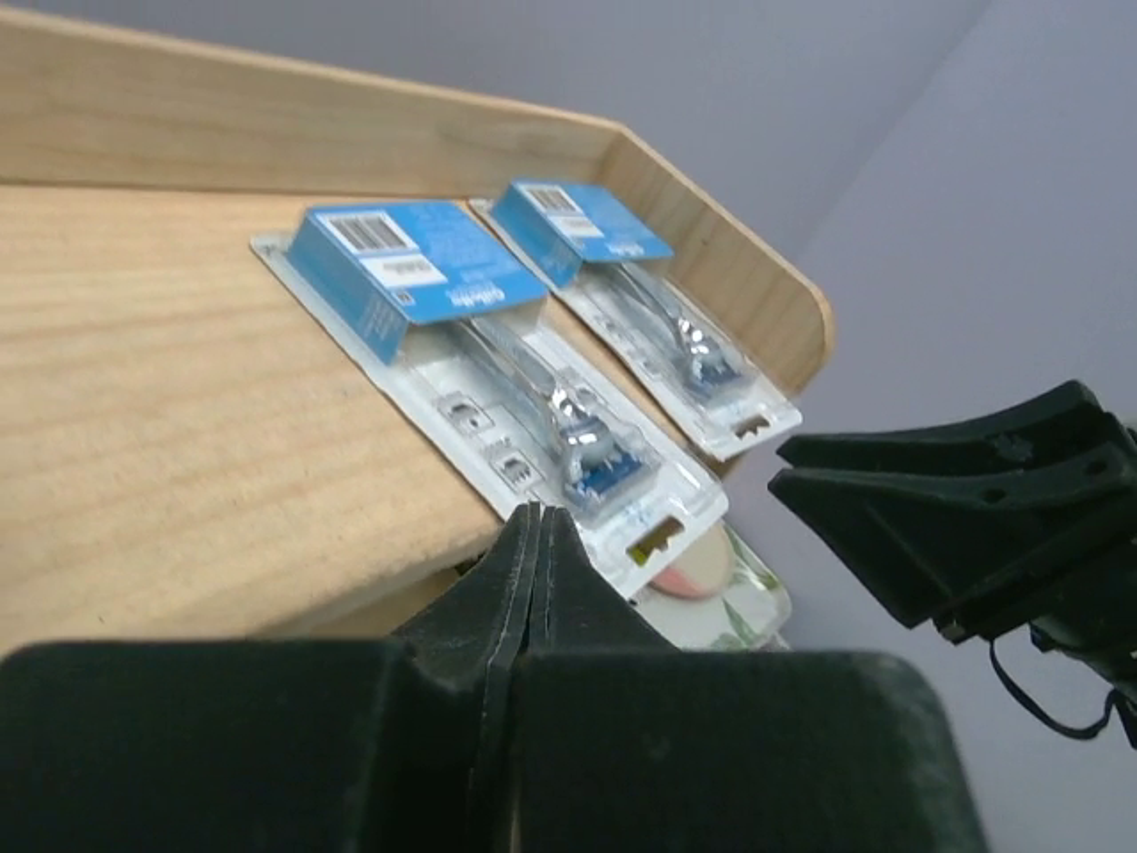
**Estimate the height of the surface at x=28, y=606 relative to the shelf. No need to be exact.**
It's 0 mm up.

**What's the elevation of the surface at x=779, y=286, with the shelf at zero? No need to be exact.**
Its height is 30 mm.

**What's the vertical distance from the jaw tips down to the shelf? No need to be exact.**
The drop is 59 mm.

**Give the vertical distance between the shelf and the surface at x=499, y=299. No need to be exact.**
It's 16 mm up.

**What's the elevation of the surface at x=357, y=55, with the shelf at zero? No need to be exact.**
Its height is 22 mm.

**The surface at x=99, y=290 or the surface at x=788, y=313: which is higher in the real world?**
It's the surface at x=788, y=313.

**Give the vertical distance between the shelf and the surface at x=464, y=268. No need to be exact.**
It's 17 mm up.

